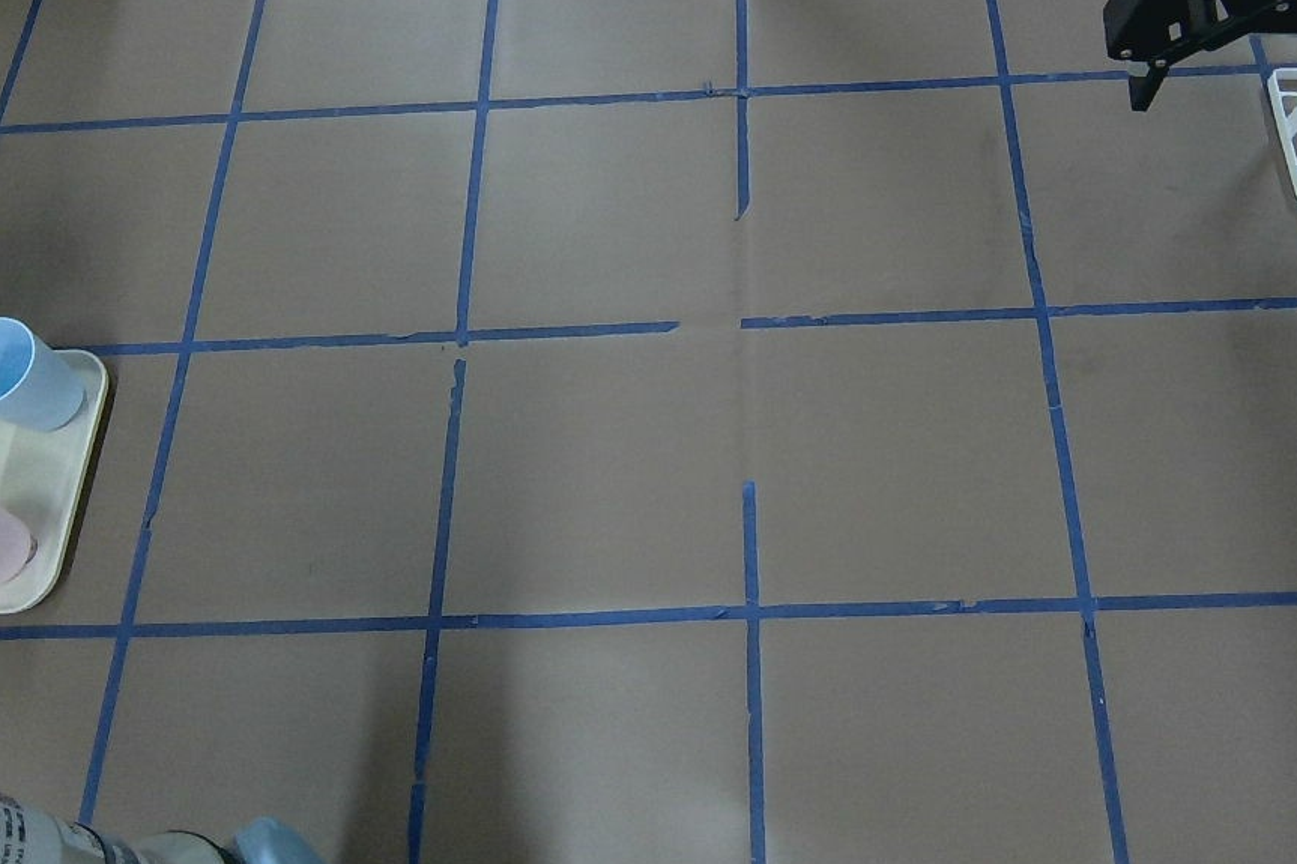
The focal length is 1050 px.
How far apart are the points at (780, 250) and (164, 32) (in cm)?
66.6
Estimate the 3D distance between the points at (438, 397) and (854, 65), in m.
0.487
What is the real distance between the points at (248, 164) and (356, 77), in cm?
13.1
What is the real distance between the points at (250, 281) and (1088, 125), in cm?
76.3
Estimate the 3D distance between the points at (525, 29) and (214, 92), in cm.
30.7
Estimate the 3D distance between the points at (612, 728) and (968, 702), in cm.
25.6
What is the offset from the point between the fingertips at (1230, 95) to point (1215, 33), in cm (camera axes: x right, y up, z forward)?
-3.9, 1.2, -6.7
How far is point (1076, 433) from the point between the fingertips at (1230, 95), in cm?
35.1
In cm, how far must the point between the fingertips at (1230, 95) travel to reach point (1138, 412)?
35.2
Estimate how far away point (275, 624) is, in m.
0.799
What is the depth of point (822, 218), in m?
0.921
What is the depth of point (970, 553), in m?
0.794
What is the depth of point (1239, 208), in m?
0.903
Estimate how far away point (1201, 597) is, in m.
0.772
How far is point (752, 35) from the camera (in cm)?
100.7
